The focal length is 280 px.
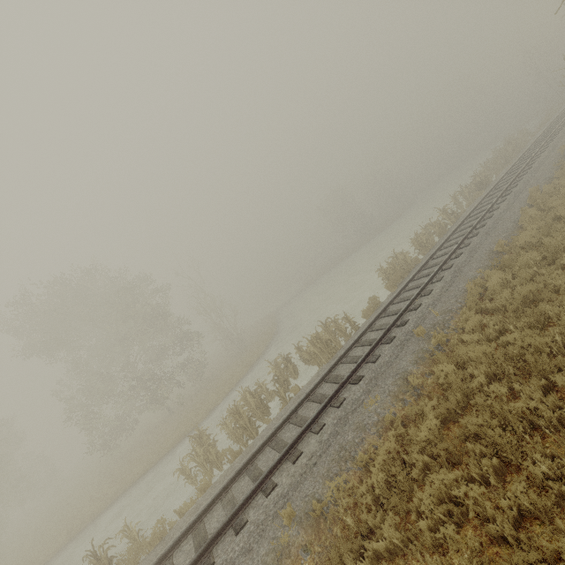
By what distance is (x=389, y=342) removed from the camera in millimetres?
9852

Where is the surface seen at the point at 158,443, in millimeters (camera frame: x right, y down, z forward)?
(-9426, 12244, 21469)

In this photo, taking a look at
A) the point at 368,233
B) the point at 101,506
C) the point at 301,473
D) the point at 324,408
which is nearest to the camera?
the point at 301,473

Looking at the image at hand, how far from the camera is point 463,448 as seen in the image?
5.27m

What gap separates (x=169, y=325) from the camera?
30.7m

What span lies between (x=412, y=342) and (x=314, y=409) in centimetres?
389

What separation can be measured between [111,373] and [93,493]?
9.26m

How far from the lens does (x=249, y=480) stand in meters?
8.28

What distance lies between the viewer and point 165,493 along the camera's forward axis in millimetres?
14055

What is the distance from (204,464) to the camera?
1178 centimetres

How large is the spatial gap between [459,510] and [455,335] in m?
4.86

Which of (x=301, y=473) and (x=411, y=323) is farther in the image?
(x=411, y=323)

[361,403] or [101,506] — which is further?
[101,506]

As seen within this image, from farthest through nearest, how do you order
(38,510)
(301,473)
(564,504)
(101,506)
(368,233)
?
1. (368,233)
2. (38,510)
3. (101,506)
4. (301,473)
5. (564,504)

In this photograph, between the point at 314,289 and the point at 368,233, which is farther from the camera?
the point at 368,233

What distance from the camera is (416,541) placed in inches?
179

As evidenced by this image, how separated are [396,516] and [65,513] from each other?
27.7 metres

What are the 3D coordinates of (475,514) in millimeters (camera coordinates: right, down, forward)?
(3083, 3704, 4516)

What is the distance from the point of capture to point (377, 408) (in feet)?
24.7

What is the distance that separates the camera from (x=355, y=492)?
231 inches
